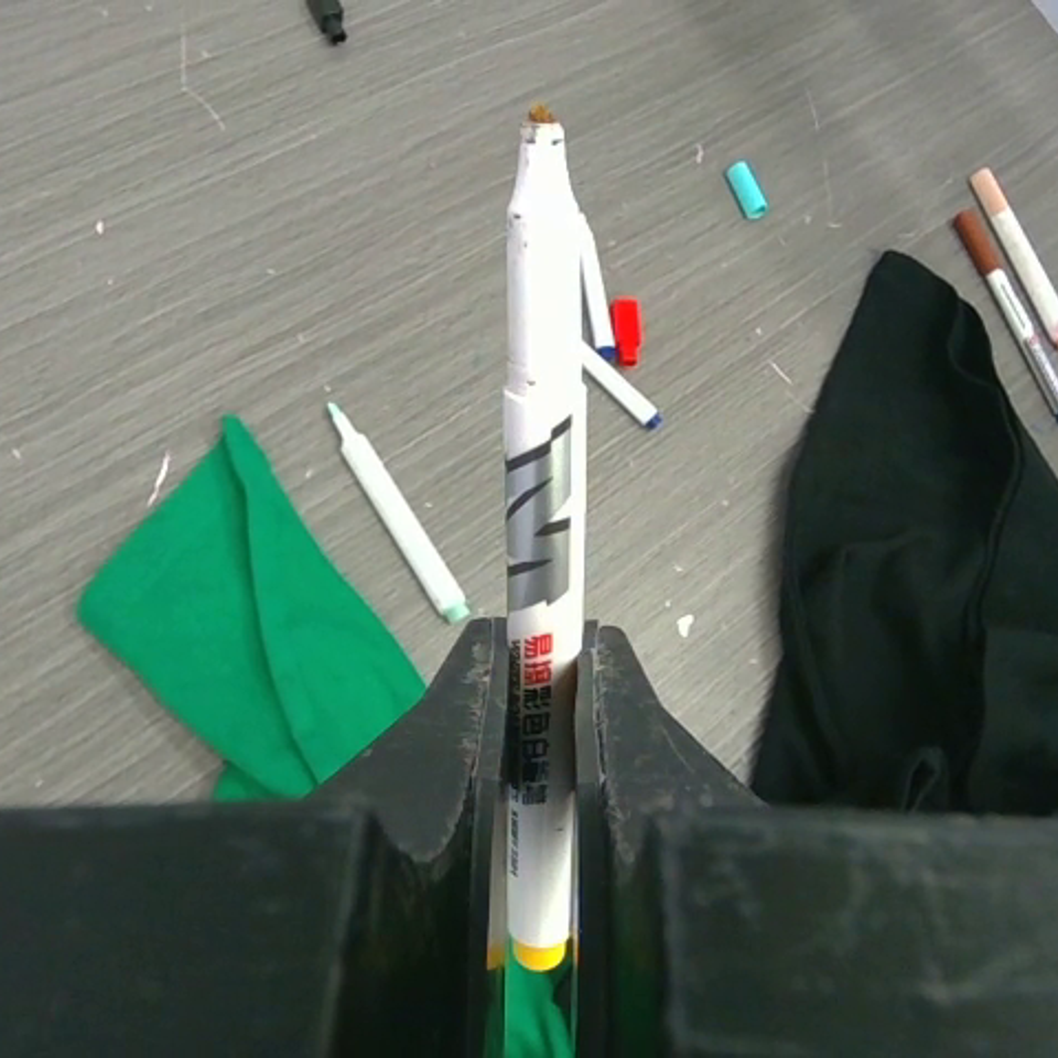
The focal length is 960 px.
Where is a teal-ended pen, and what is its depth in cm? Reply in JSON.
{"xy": [739, 177], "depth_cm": 52.7}
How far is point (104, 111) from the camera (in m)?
0.438
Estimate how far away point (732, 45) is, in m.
0.566
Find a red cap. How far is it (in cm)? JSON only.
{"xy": [622, 309], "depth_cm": 47.6}
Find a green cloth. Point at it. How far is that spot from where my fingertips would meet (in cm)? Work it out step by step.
Where the fingertips would meet: pixel (532, 649), depth ≈ 14.9 cm
Green cloth: pixel (221, 607), depth ≈ 37.8 cm
Ahead = object depth - fingertip depth = 37.8 - 14.9 = 22.9 cm
Right of the fingertips ≈ -12.7 cm
Down from the fingertips ≈ 1.1 cm
Distance = √(ahead² + right² + down²) = √(22.9² + (-12.7)² + 1.1²) = 26.2 cm
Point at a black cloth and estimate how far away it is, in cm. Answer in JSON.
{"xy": [973, 695], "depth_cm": 42.5}
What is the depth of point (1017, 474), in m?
0.479
